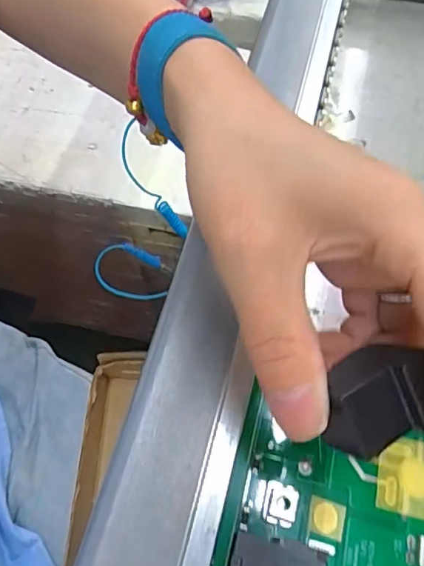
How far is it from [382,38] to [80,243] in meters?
0.437

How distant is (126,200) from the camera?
0.551 metres

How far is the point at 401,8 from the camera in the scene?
0.486 m

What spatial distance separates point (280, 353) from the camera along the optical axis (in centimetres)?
14.3

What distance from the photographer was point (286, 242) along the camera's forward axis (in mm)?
140

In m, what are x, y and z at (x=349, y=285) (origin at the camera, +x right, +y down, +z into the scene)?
(0.051, 0.000, 0.187)

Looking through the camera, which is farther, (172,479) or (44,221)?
(44,221)

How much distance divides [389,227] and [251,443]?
11.7cm

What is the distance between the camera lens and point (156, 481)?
196mm

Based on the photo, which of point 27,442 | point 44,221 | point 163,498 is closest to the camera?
point 163,498

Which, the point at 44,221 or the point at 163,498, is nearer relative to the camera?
the point at 163,498

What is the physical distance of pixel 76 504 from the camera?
269 millimetres

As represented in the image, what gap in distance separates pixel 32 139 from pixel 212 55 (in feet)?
1.627

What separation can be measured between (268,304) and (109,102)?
0.539 metres

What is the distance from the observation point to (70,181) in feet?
1.868

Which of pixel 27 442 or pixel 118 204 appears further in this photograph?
pixel 118 204

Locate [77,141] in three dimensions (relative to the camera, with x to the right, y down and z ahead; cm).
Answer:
(-17.0, -17.9, 60.1)

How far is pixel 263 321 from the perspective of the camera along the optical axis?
14.2 centimetres

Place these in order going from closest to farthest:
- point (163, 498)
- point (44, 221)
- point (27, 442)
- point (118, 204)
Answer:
point (163, 498), point (27, 442), point (118, 204), point (44, 221)

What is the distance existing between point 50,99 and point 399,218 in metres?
0.605

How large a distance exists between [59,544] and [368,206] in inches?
12.45

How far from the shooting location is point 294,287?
0.142m

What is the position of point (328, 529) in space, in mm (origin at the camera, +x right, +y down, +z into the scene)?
(44, 93, 198)
